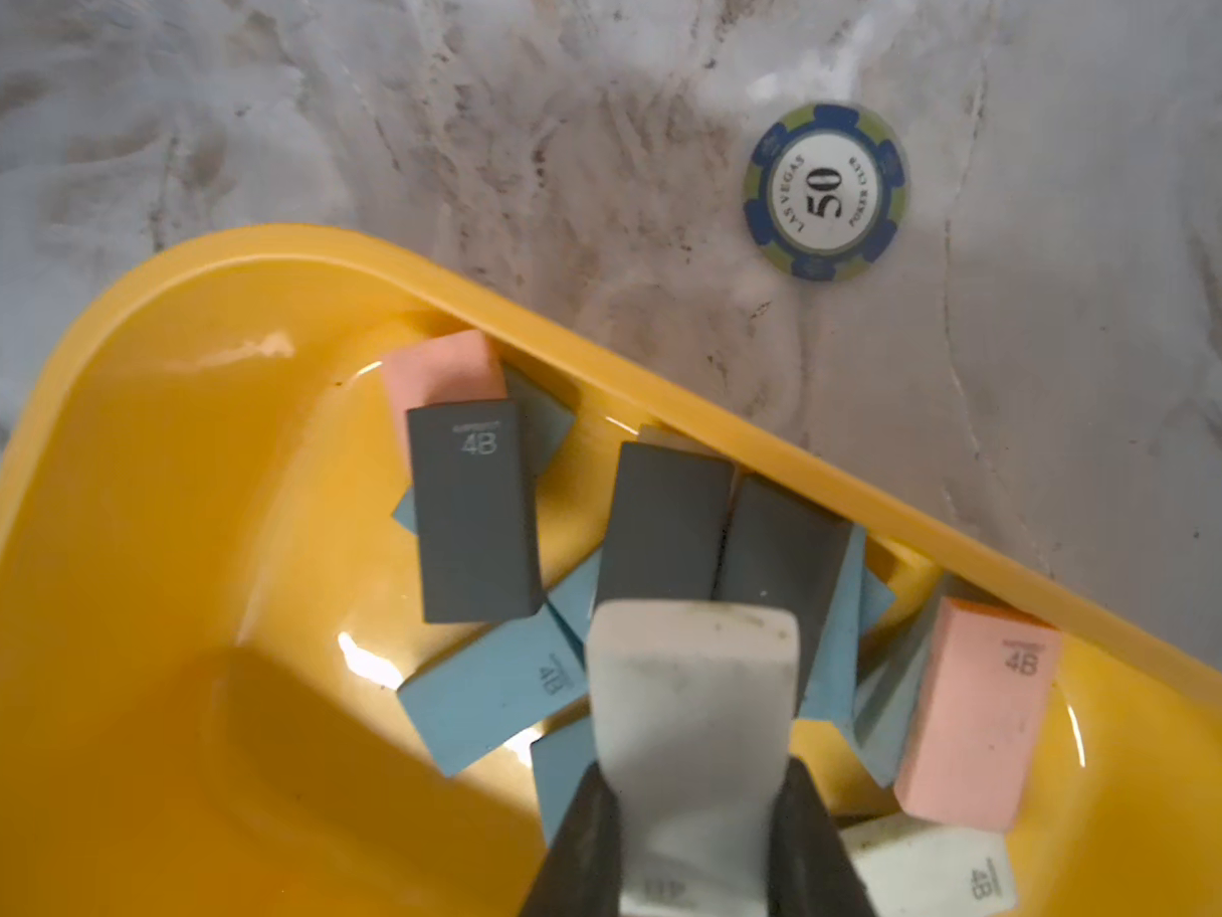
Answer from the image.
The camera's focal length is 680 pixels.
Ignore everything else; how wide is the poker chip? No need to be exact.
Answer: Roughly 40 millimetres
Along the viewing direction, how far away is the poker chip? No need to be exact.
Answer: Roughly 165 millimetres
